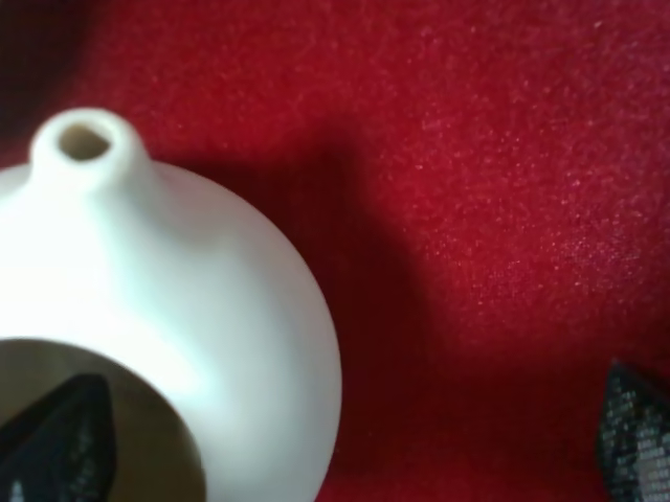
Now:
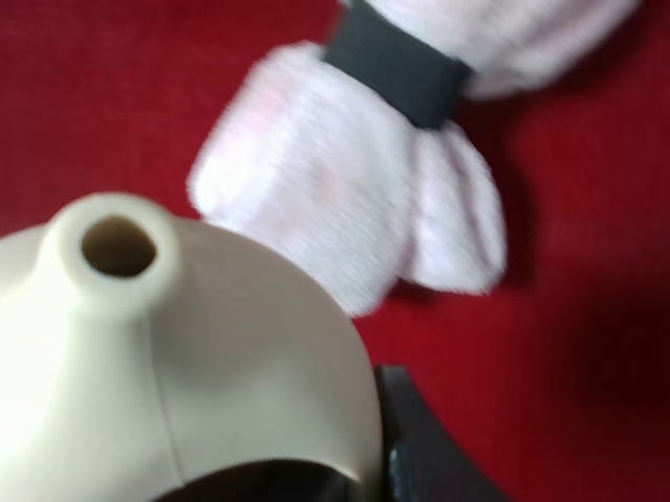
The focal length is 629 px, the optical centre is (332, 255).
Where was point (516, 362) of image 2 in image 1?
out of view
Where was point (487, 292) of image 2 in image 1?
out of view
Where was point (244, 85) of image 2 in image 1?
out of view
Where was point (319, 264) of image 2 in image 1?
out of view
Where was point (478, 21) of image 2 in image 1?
out of view
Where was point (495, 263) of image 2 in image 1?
out of view
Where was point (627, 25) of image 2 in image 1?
out of view
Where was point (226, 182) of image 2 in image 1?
out of view
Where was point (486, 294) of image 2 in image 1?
out of view
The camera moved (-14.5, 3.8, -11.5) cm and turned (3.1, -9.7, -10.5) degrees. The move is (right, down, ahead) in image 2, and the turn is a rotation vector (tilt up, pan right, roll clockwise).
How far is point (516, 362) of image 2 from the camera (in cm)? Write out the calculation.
In image 1: out of view, so can't triangulate
Depth by eye ~ 29.6 cm
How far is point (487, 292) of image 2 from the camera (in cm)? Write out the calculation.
In image 1: out of view, so can't triangulate
Depth by eye ~ 29.1 cm
